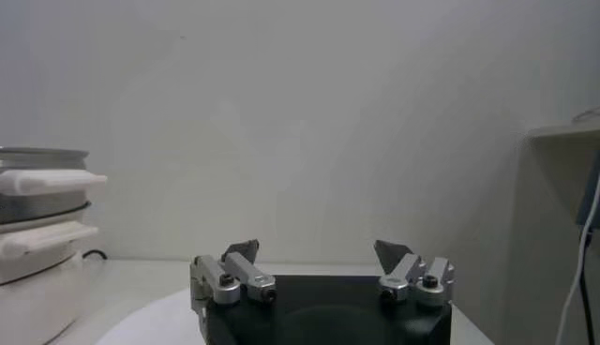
The depth of pixel (367, 76) is 619 mm.
From where the picture was taken, pixel (67, 205) is about 357 mm away.
Measured in 3D, the distance from pixel (56, 100) to pixel (67, 205) is 417 mm.
The distance from the camera to pixel (541, 147) is 625 mm.
The real-world distance between pixel (375, 28) and pixel (367, 76) is approximately 95 mm.
The estimated depth of pixel (375, 28) from the camera is 610 mm.
The distance from the camera to pixel (191, 41) is 624 mm.
